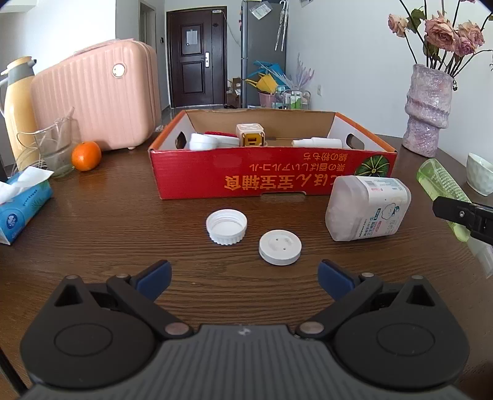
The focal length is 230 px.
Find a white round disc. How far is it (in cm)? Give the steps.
Location: (279, 247)
Edge pixels: (259, 247), (301, 247)
Apparent span = 301 - 259 = 42 px
Actual span ≈ 4.0 cm
Depth = focal length × actual span / apparent span = 230 × 4.0 / 42 = 21.9 cm
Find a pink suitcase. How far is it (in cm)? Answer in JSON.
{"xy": [108, 82], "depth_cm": 33.9}
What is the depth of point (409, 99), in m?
0.443
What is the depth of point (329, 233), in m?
0.238
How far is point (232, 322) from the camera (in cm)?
15.9
